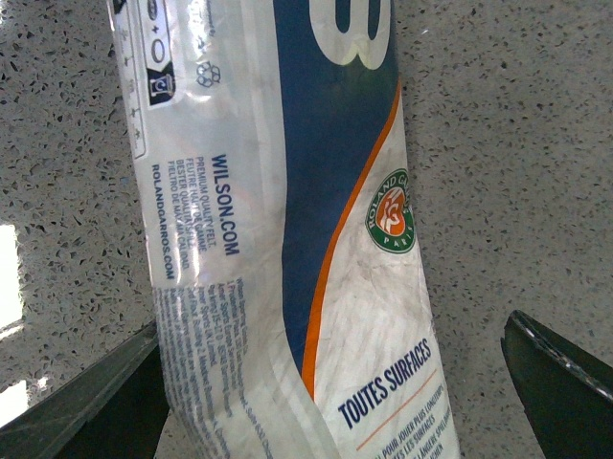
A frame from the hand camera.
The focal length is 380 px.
<question>Which is the more distant of the spot at (266, 205) and the spot at (380, 183)?</question>
<answer>spot at (380, 183)</answer>
<question>the spot at (478, 338) or the spot at (63, 290) nearer to camera</question>
<answer>spot at (63, 290)</answer>
<question>The spot at (365, 428) is how far from the camera? Give it in centimeters. Roughly is fine.</question>
<answer>10</answer>
<question>Tell me how far into the scene the spot at (219, 95) sits, measured from the camera. Give it in centimeters. Roughly is fine.</question>
<answer>7</answer>
